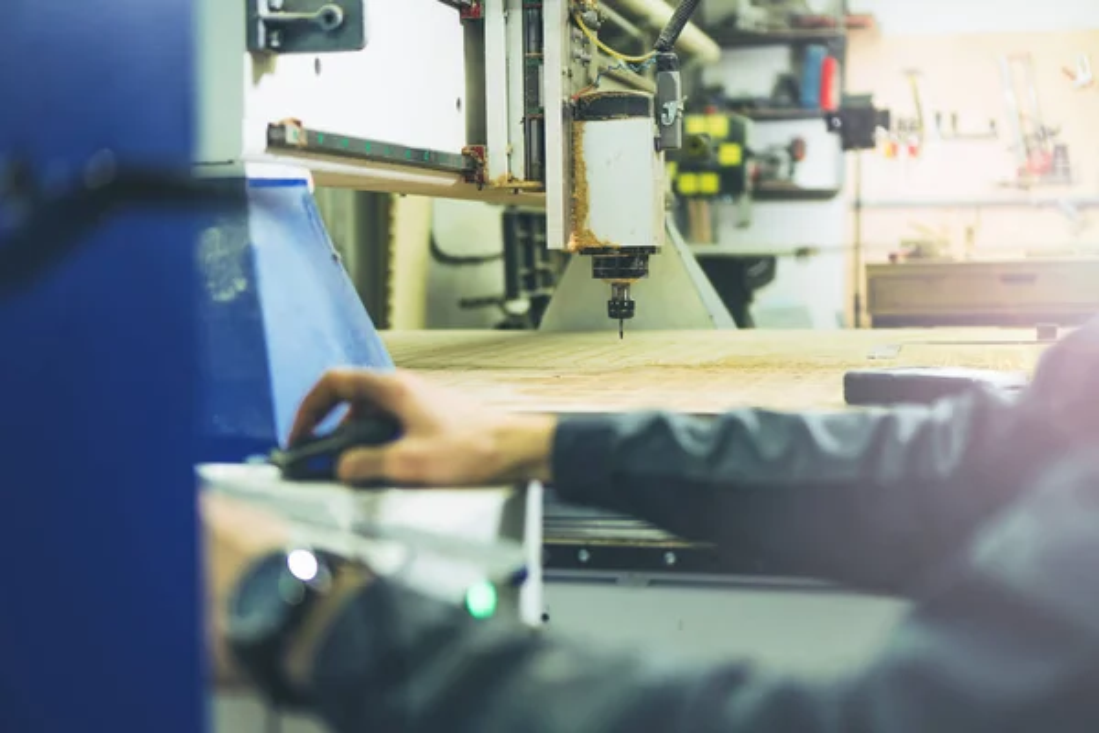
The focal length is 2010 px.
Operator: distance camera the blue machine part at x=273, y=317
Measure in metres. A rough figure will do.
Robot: It's roughly 2.55 metres from the lens.
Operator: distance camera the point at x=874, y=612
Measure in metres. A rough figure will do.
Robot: It's roughly 2.49 metres from the lens.
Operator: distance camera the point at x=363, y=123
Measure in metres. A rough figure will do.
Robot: It's roughly 3.01 metres from the lens.
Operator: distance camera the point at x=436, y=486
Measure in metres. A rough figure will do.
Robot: It's roughly 2.19 metres from the lens.
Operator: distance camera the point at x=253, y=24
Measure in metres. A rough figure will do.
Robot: It's roughly 2.56 metres from the lens.
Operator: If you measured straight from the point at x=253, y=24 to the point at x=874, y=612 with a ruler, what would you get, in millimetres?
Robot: I get 1080 millimetres.
